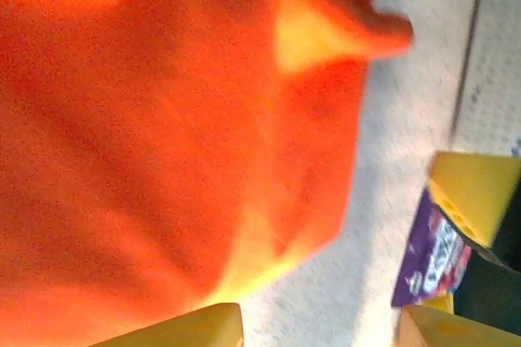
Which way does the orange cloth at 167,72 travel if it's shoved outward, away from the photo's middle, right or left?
left
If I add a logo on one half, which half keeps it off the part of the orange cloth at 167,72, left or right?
right
